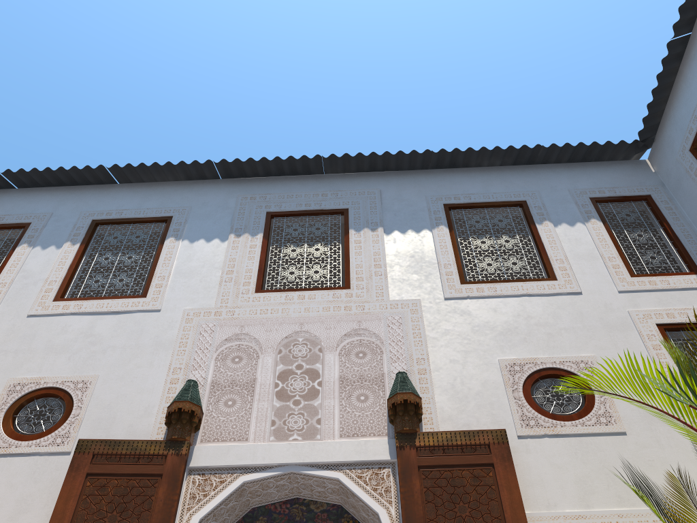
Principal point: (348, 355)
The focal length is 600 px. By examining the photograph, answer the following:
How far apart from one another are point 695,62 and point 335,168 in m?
2.77

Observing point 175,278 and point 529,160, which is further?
point 529,160

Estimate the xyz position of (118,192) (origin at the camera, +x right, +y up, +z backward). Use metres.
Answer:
(-1.93, 1.37, -5.00)

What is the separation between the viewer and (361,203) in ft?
15.5

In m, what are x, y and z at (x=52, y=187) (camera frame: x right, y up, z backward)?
(-2.53, 1.44, -5.09)

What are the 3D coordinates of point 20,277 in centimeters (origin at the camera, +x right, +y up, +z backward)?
(-234, 56, -426)

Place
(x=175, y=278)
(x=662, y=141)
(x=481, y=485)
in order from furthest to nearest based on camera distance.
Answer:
(x=662, y=141) > (x=175, y=278) > (x=481, y=485)

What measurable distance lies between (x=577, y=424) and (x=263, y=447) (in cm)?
167

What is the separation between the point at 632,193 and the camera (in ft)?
15.2

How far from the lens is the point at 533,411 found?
3246mm

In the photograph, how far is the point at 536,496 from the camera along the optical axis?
114 inches

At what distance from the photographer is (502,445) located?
3.03 m

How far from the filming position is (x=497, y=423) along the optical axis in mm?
3209

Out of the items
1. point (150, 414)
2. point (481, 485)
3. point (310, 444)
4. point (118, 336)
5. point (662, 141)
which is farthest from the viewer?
point (662, 141)

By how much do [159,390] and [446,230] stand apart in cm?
234

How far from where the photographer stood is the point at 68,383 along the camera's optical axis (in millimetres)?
3538

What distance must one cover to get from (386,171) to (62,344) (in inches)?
113

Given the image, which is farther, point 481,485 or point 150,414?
point 150,414

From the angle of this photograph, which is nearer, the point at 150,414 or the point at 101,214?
the point at 150,414

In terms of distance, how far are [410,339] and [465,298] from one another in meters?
0.54

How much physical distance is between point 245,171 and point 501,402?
3.08 metres

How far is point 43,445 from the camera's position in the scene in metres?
3.23

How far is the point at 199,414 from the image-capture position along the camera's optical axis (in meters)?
3.26
